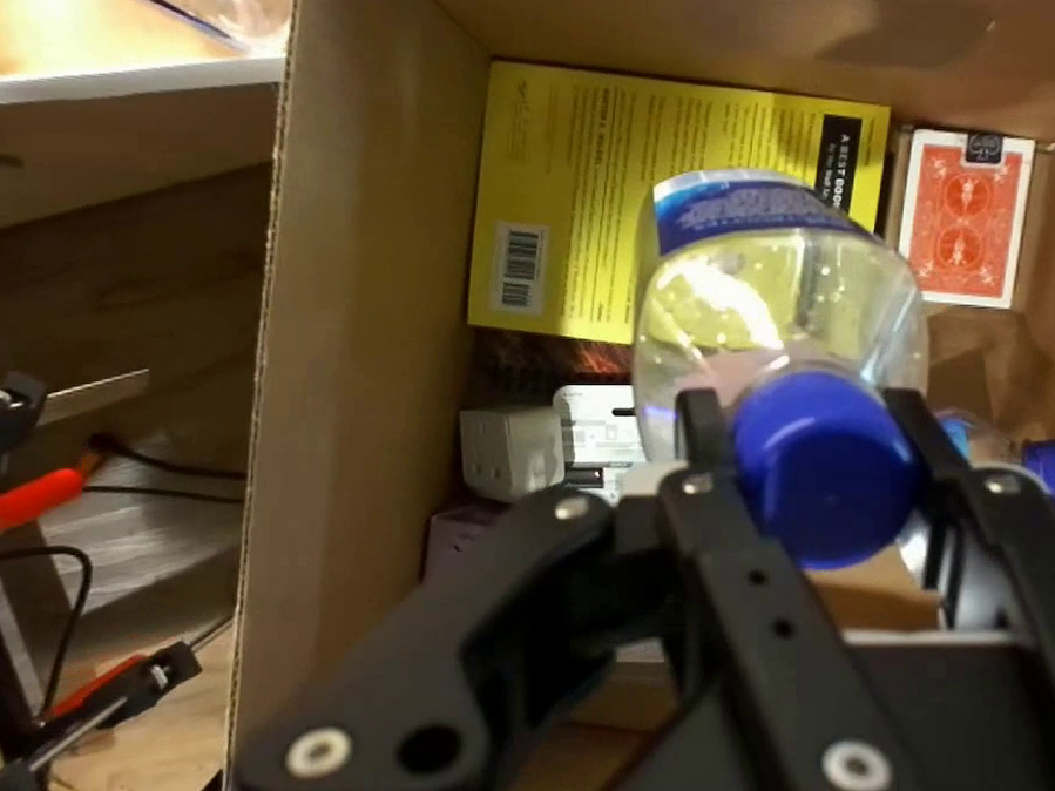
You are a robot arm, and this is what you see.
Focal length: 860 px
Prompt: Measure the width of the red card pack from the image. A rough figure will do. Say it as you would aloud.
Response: sixty-seven millimetres

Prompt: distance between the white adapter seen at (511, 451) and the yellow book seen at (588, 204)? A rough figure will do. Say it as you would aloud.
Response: one hundred thirty-six millimetres

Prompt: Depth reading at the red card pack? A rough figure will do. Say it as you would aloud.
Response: four hundred seventy-two millimetres

